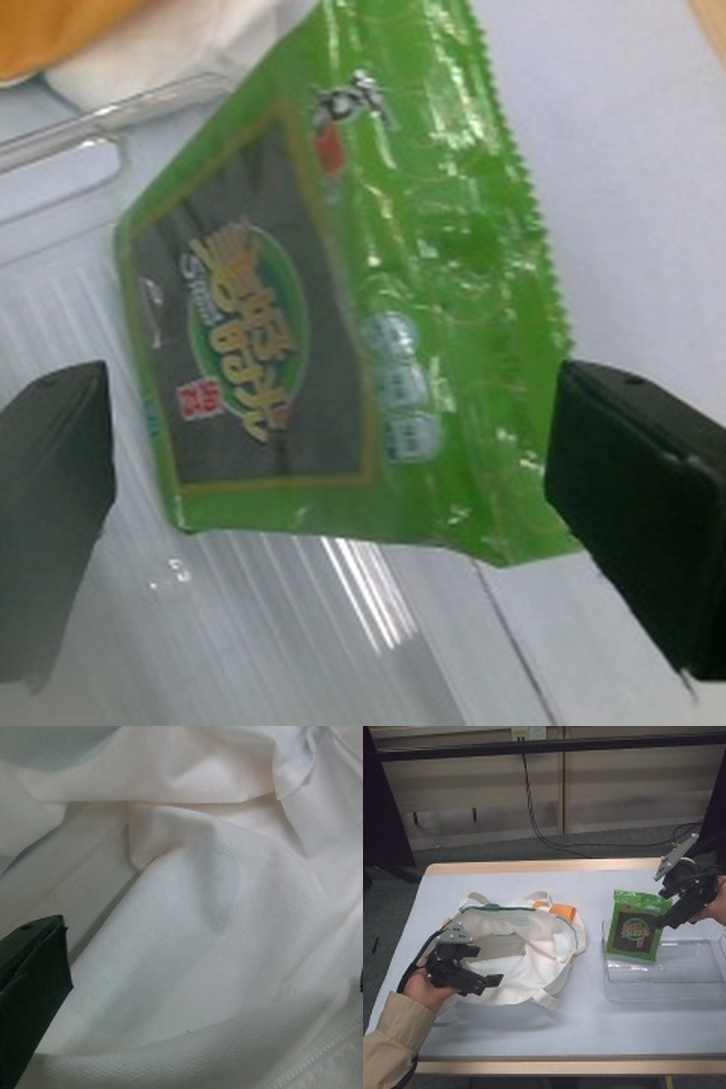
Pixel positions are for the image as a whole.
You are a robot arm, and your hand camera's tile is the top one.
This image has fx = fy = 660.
Question: Would you say the green snack packet at pixel <346, 288> lies more than 4 inches from where the camera is?
Answer: yes

Question: Would you say the spot at <625, 288> lies more than 4.9 inches from where the camera is?
Answer: yes

Question: Would you say the spot at <255, 682> lies more than 4 inches from where the camera is?
Answer: yes

Question: Would you say the spot at <373, 219> lies more than 3 inches from where the camera is?
Answer: yes

